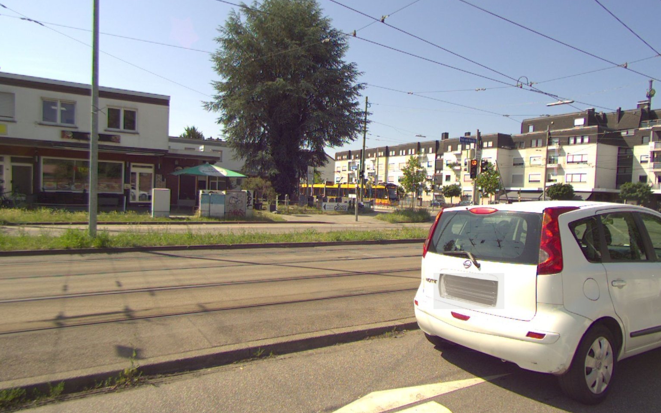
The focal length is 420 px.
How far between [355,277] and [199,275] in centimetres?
276

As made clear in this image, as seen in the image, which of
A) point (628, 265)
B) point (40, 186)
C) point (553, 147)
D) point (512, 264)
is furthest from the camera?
point (553, 147)

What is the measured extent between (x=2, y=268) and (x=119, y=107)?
20386 mm

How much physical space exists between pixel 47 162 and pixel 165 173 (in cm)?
808

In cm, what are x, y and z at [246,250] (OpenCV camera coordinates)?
(-210, 105, 1044)

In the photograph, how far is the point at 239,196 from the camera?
75.3ft

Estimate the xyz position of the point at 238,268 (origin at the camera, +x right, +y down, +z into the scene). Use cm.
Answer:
(-176, 113, 806)

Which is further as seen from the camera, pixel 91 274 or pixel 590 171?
pixel 590 171

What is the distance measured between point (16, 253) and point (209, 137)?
5120 centimetres

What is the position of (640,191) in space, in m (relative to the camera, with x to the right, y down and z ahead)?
(42.09, -2.00, 58.92)

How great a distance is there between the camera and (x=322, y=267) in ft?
28.2

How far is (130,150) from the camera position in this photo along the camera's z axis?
2513 cm

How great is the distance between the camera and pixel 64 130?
23.3 m

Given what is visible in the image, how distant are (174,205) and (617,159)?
221 feet

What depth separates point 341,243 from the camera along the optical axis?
40.8 ft

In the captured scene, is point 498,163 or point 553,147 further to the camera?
point 498,163

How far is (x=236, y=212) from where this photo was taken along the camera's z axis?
22.8m

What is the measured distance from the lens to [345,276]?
765 centimetres

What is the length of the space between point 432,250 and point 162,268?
5.41 meters

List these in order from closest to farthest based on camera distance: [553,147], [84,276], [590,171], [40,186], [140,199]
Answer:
[84,276], [40,186], [140,199], [590,171], [553,147]

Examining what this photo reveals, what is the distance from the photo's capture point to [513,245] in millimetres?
3921

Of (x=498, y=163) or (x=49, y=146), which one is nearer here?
(x=49, y=146)

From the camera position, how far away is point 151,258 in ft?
28.8
